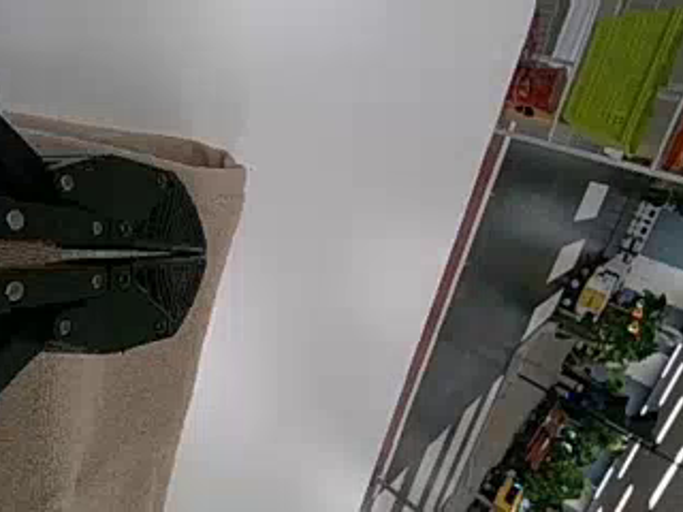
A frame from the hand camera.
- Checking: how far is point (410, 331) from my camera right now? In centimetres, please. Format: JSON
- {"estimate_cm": 58.8}
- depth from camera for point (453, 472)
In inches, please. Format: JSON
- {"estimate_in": 249.6}
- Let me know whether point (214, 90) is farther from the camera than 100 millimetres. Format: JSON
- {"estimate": true}
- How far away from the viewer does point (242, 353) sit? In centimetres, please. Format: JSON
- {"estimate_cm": 35.5}
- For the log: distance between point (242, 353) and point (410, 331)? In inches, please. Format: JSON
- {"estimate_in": 11.2}
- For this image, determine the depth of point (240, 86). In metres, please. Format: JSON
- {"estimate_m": 0.262}
